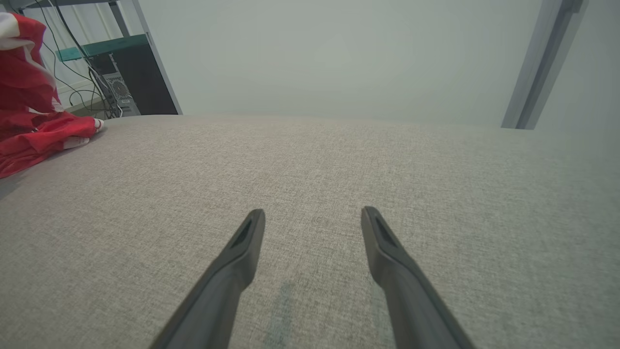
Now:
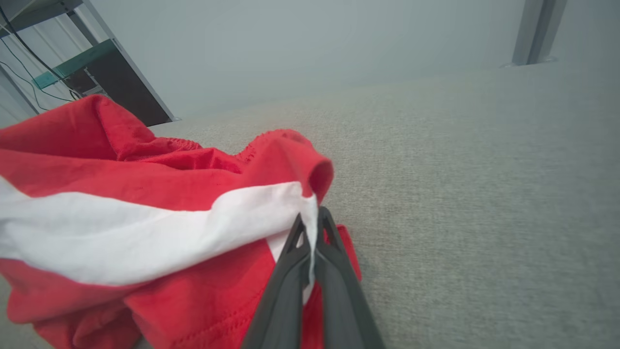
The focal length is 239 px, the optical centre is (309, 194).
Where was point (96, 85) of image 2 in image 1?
[116, 71]
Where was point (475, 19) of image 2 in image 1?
[474, 81]
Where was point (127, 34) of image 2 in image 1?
[160, 29]
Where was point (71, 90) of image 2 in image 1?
[92, 69]
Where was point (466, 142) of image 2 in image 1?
[445, 164]
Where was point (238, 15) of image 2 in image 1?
[266, 35]
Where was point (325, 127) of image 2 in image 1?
[324, 135]
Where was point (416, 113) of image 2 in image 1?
[407, 137]
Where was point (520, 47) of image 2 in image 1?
[511, 113]
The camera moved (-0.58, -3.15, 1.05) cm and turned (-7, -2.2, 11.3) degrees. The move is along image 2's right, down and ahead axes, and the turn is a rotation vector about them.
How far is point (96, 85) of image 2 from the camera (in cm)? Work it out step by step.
In image 1: (116, 71)
Lens distortion: too large to triangulate
Estimated depth ≈ 115.3 cm
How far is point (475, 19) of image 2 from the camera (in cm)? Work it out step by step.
In image 1: (474, 81)
Lens distortion: too large to triangulate
Estimated depth ≈ 43.1 cm
